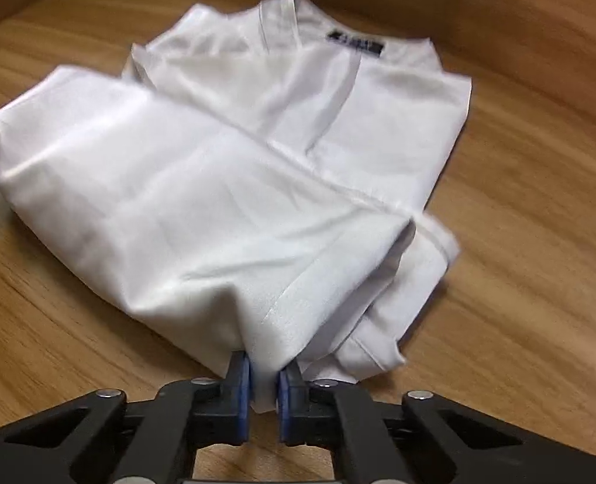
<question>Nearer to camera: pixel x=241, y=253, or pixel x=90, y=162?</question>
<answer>pixel x=241, y=253</answer>
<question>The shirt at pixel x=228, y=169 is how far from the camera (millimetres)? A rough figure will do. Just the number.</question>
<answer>171</answer>
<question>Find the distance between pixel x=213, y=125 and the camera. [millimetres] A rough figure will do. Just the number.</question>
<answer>189</answer>
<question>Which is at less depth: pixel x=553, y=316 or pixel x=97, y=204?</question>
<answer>pixel x=97, y=204</answer>
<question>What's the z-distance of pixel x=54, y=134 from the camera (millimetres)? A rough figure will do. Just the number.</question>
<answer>180</answer>
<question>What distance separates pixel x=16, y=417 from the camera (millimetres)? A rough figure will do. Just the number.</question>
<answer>145</answer>
